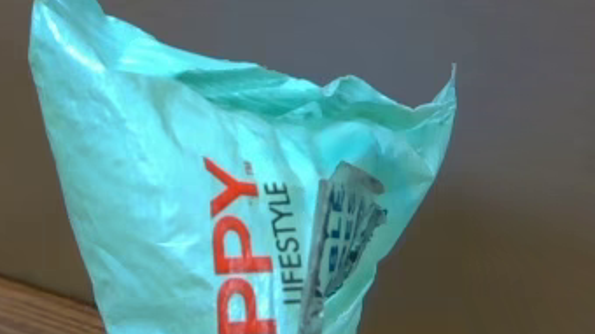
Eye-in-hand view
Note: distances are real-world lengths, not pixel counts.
how far apart pixel (445, 193) and pixel (196, 254)
Answer: 11.9 cm.
Roughly how far is pixel (30, 263) from pixel (482, 282) in the actual scene?
Answer: 18.0 cm.
In terms of distance to the camera, which is greater: pixel (482, 282) or pixel (487, 102)?
Answer: Pixel (482, 282).
Checking: how far is pixel (548, 207) from my camera right now?
Answer: 17.2 cm.
What's the as-the-crow-flies distance from pixel (548, 207) to pixel (487, 102)?
Answer: 4.1 cm.
Please tell me the depth of pixel (30, 263) as seen from the camera.
Answer: 23.4 cm.
